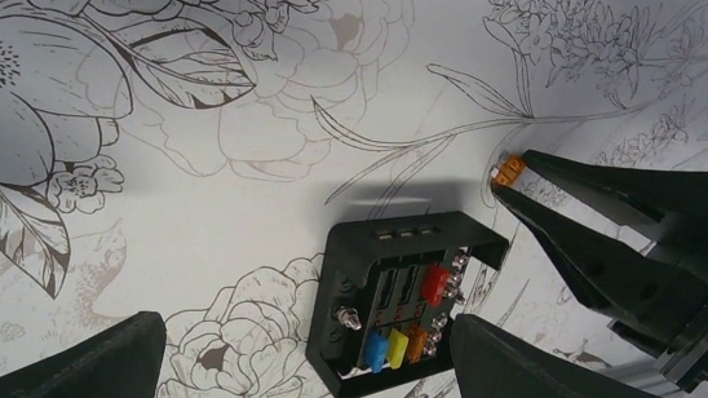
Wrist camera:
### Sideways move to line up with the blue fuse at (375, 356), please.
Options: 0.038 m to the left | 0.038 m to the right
0.038 m to the right

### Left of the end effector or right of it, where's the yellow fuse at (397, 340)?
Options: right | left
right

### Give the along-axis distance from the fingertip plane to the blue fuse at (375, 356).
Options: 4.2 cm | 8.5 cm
4.2 cm

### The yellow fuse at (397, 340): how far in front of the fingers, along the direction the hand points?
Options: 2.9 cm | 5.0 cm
5.0 cm

